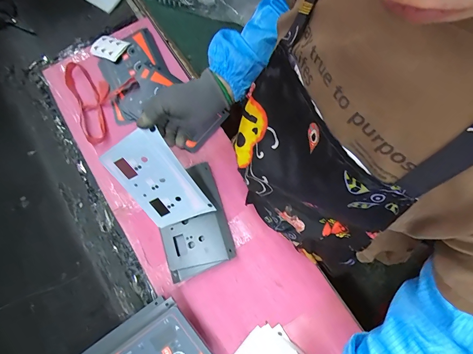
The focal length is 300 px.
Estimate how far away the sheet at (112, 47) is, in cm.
67.9
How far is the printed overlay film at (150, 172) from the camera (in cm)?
52.6
